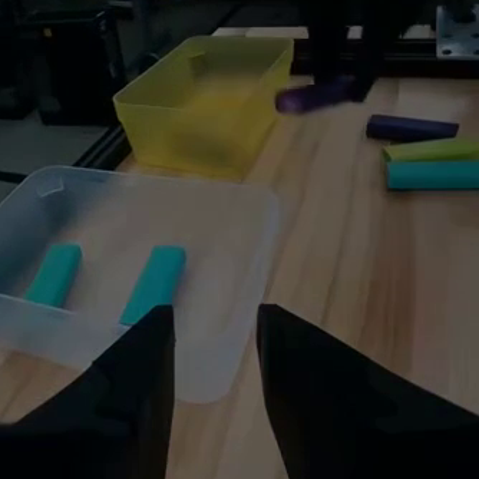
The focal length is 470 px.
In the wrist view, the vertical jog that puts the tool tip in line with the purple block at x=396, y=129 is 0.9 cm up.
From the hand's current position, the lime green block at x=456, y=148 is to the right.
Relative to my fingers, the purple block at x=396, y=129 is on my right.
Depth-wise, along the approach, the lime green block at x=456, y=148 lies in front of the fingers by 29.2 cm.
